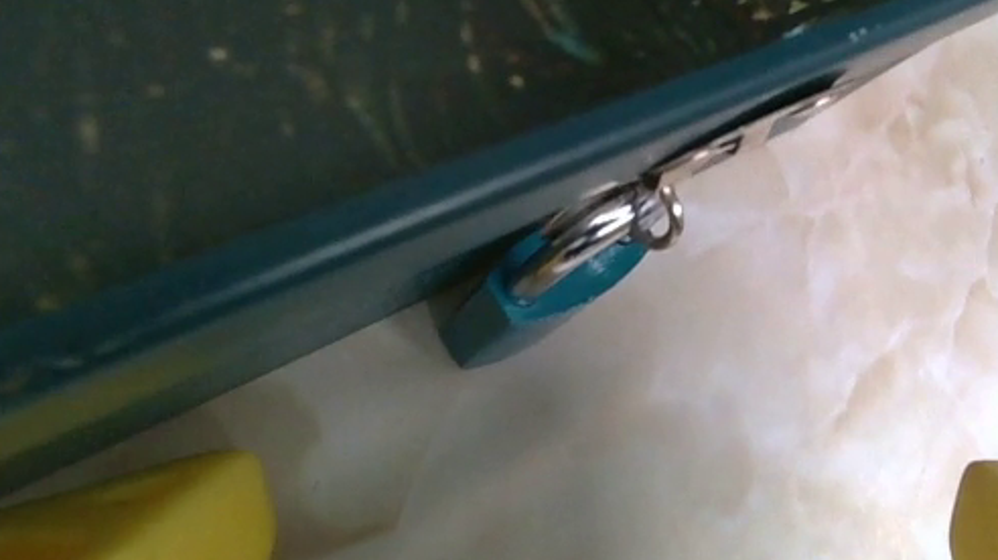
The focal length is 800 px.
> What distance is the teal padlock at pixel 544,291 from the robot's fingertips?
~0.026m
